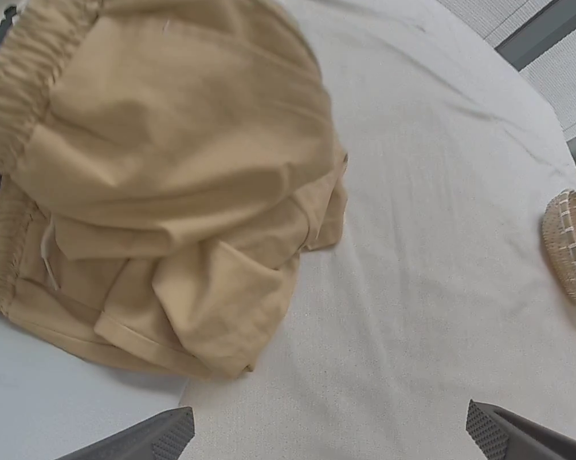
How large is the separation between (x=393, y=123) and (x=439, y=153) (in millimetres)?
92

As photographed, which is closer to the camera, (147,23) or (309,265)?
(147,23)

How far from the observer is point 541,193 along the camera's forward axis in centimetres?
57.0

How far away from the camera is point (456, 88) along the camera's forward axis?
548mm

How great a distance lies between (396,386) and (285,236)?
19.1cm

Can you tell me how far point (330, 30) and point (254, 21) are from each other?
38.9cm

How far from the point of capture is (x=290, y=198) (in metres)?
0.198

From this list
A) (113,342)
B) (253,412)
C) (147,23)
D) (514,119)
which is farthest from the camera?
(514,119)

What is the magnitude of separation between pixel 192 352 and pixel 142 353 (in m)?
0.030

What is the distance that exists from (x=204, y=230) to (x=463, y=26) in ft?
4.088

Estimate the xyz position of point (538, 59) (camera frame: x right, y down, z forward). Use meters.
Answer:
(1.099, -0.822, 0.968)

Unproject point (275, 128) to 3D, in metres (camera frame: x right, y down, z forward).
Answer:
(-0.007, -0.052, 0.151)

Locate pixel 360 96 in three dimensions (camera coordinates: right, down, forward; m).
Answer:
(0.098, -0.191, 0.397)

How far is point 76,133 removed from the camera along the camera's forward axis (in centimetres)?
10.5

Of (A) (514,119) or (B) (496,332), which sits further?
(A) (514,119)

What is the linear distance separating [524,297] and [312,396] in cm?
40.3

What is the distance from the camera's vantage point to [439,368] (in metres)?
0.277

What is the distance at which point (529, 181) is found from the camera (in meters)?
0.555

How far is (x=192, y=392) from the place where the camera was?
192mm

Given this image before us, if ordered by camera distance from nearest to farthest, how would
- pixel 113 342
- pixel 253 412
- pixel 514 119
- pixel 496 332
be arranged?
1. pixel 113 342
2. pixel 253 412
3. pixel 496 332
4. pixel 514 119

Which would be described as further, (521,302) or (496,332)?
(521,302)

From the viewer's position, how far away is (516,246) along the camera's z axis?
0.422 meters

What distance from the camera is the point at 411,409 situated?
24.6 cm
